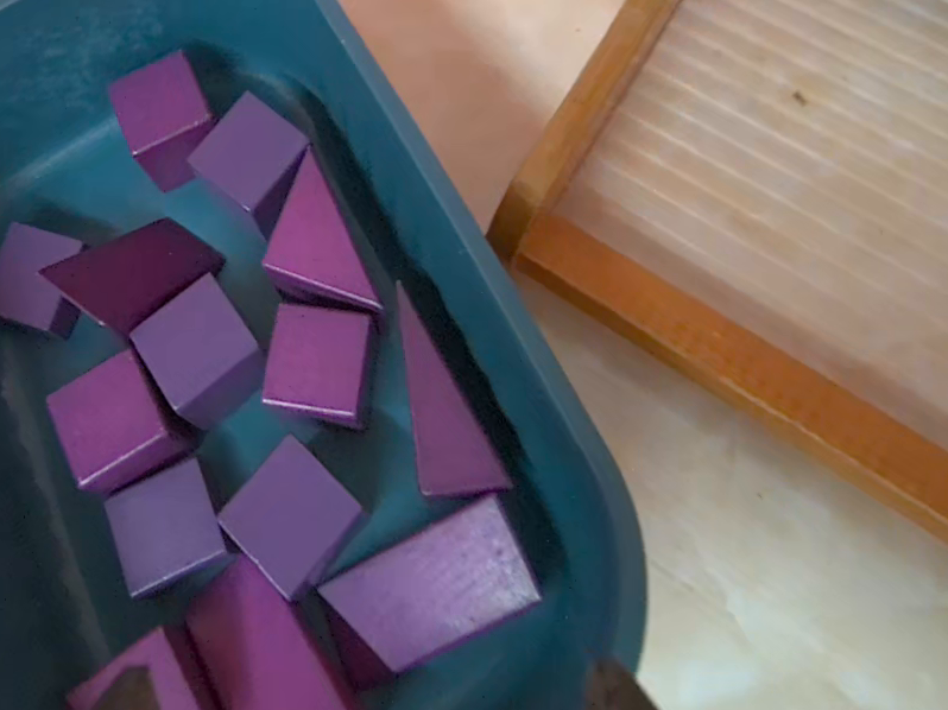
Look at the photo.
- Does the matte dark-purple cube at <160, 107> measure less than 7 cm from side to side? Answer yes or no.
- Yes
